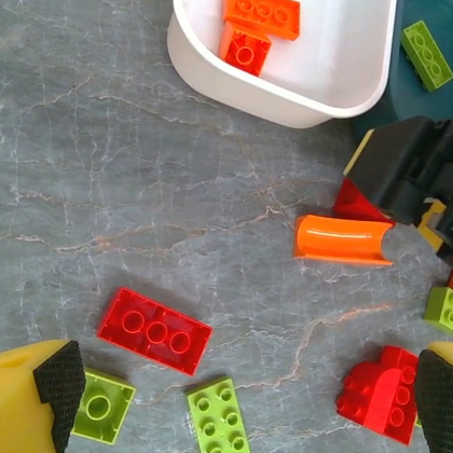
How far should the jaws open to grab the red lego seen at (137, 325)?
3.0cm
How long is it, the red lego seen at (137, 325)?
6.4cm
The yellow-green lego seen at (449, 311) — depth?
35.4cm
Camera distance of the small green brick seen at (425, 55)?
40.8cm
